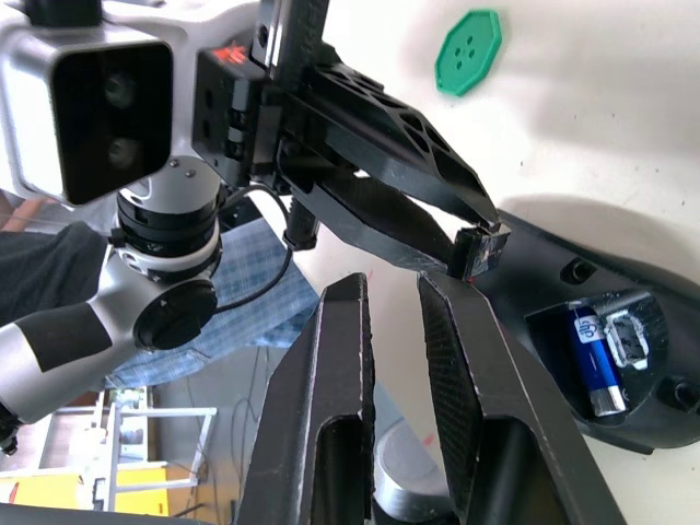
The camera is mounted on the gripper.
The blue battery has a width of 1.0 centimetres.
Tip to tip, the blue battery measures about 3.5 centimetres.
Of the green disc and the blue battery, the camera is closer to the blue battery.
